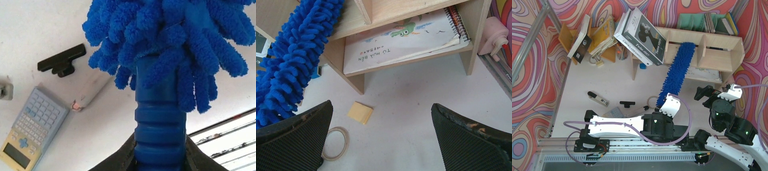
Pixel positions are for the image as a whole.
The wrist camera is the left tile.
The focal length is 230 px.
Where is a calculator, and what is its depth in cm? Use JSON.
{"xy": [32, 130], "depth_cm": 42.6}
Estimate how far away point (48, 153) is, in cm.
43.9
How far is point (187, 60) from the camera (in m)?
0.10
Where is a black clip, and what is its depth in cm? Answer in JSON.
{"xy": [62, 60], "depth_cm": 41.9}
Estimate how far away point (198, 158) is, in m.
0.10
